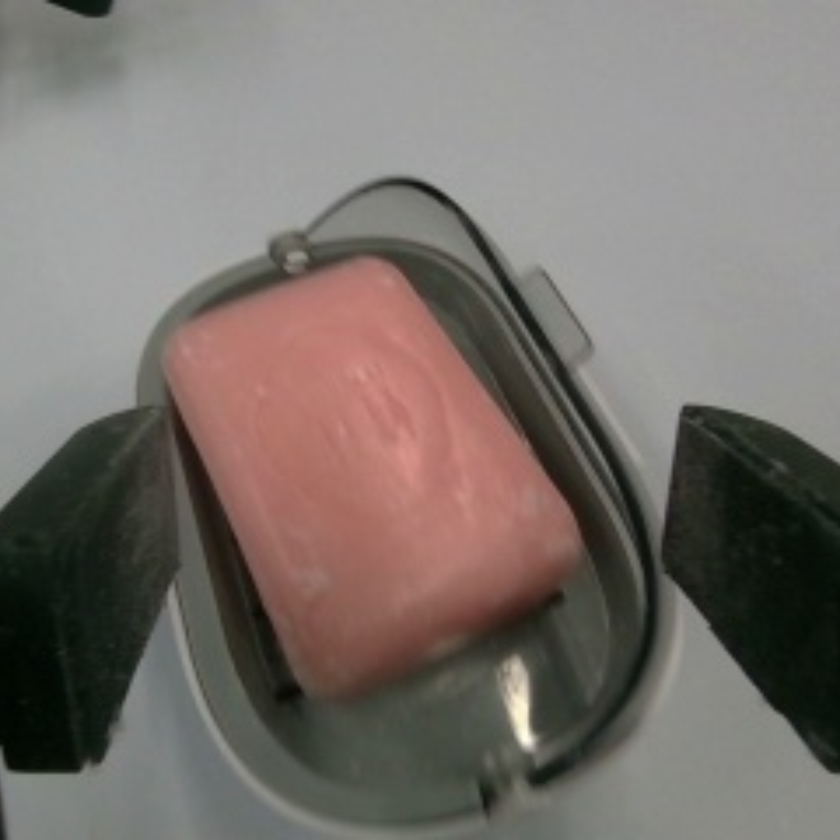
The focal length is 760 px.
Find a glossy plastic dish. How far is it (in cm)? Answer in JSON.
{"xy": [603, 509], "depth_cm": 13.6}
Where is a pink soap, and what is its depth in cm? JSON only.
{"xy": [376, 463], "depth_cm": 13.2}
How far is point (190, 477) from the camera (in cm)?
14.4
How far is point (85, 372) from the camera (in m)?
0.226
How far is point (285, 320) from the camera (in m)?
0.153
